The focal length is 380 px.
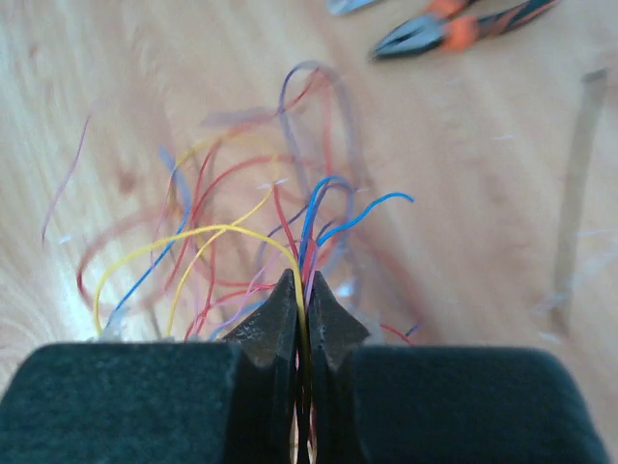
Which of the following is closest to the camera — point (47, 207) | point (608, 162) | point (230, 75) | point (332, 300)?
point (332, 300)

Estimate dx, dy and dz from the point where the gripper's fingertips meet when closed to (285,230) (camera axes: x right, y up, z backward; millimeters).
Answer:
(-9, 19, -123)

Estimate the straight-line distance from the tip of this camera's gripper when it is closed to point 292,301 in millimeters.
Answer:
39

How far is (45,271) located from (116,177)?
0.254 ft

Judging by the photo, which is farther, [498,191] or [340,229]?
[498,191]

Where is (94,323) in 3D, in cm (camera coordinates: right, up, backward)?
(-13.8, -6.1, -24.2)

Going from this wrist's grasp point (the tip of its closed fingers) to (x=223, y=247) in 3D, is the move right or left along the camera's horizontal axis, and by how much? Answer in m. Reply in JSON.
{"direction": "left", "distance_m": 0.052}

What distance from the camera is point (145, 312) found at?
9.78 inches

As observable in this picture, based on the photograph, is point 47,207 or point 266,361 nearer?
point 266,361

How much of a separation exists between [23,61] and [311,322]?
1.051 ft

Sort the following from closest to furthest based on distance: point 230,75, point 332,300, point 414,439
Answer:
point 414,439
point 332,300
point 230,75

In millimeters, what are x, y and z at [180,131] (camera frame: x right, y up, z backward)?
(-96, 74, -283)

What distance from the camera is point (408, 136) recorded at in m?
0.310

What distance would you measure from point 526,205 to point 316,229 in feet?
0.587

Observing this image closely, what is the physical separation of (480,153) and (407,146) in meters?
0.065

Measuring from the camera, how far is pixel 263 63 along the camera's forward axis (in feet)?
1.010

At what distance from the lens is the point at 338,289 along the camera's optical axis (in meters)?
0.270

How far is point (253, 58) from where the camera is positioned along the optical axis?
0.308 meters

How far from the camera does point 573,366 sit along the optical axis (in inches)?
11.02

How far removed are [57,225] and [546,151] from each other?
15.42 inches

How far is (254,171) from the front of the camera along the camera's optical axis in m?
0.284

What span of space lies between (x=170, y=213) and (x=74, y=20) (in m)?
0.178

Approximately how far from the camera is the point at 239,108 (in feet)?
0.967

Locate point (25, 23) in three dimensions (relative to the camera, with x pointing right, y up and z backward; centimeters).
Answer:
(-21.7, 15.9, -28.8)

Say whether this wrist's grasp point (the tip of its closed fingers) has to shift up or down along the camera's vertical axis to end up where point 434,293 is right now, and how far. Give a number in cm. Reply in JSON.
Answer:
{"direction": "down", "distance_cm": 2.8}

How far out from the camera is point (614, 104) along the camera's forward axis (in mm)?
348

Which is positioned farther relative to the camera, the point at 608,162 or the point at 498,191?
the point at 608,162
